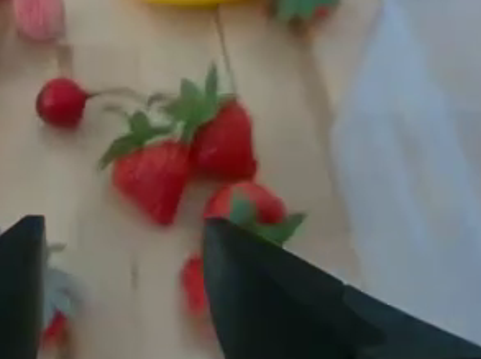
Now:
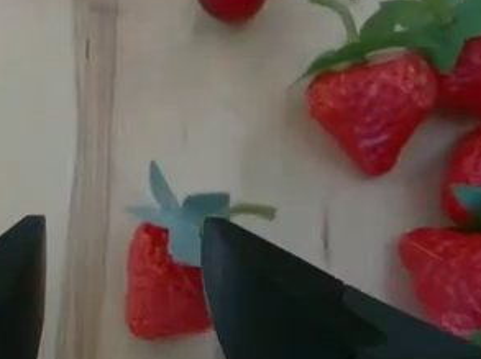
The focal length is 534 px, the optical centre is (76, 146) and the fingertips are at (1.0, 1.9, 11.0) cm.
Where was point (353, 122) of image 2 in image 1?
[140, 188]
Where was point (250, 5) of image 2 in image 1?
[74, 115]
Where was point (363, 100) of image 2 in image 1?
[140, 172]
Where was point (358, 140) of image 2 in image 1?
[144, 200]
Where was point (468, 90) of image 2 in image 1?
[209, 161]
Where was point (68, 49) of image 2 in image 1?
out of view
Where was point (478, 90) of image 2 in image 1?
[215, 160]
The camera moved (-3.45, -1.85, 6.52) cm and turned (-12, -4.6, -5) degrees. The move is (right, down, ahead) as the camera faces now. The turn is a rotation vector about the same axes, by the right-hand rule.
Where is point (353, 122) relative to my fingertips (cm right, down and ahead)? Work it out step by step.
Same point in image 1: (140, 188)
Lens distortion: small
Corrected for the turn = (140, 188) rotated by (12, 4.6, 5) degrees = (185, 83)
Parallax in x = 185 − 353 = -168 px
Pixels from centre = 185 − 76 = 109 px
Depth = (focal length × move right − pixels from centre × move ahead) / parallax = (534 × (-3.45) − 109 × 6.52) / (-168) = (-1842.3 − 710.68) / (-168) = -2552.98 / (-168) = 15.2 cm
Right of the camera = (x − centre x) × depth / focal length = (353 − 76) × 15.2 / 534 = 7.9 cm
Down from the camera = (y − centre y) × depth / focal length = (122 − 146) × 15.2 / 534 = -0.7 cm
From the fingertips = (right, down, depth) − fingertips = (7.9, -0.7, 15.2) − (1.0, 1.9, 11.0) = (6.9, -2.6, 4.2) cm
Between the fingers? no
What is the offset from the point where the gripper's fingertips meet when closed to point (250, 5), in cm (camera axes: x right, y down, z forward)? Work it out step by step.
Same point in image 1: (74, 115)
Lens distortion: small
Corrected for the turn = (74, 115) rotated by (12, 4.6, 5) degrees = (126, 1)
Parallax in x = 126 − 250 = -124 px
Pixels from centre = 126 − 76 = 50 px
Depth = (focal length × move right − pixels from centre × move ahead) / parallax = (534 × (-3.45) − 50 × 6.52) / (-124) = (-1842.3 − 326) / (-124) = -2168.3 / (-124) = 17.5 cm
Right of the camera = (x − centre x) × depth / focal length = (250 − 76) × 17.5 / 534 = 5.7 cm
Down from the camera = (y − centre y) × depth / focal length = (5 − 146) × 17.5 / 534 = -4.6 cm
From the fingertips = (right, down, depth) − fingertips = (5.7, -4.6, 17.5) − (1.0, 1.9, 11.0) = (4.7, -6.5, 6.5) cm
Between the fingers? no
